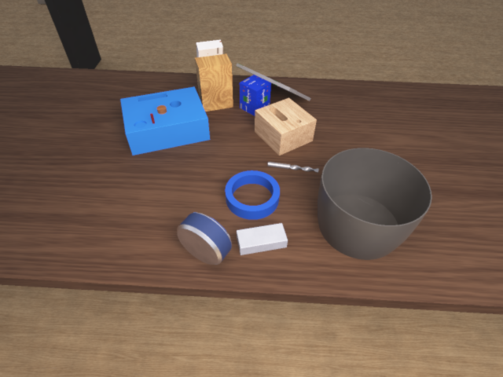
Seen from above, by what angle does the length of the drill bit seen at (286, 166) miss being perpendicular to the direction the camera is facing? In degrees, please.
10
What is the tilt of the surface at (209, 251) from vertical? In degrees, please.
0
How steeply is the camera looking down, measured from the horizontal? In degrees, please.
48
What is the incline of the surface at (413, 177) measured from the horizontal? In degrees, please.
89
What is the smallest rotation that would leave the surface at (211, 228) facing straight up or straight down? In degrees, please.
23
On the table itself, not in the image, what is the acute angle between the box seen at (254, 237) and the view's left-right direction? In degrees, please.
12
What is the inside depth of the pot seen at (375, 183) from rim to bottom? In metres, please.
0.10
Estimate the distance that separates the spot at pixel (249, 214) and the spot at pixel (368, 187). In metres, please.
0.23
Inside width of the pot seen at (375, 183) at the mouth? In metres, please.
0.16
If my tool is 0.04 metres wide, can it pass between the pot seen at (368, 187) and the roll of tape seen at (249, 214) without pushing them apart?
yes
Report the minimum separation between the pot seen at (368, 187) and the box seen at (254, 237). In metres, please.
0.06
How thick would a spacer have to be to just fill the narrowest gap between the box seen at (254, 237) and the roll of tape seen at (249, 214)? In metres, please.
0.03
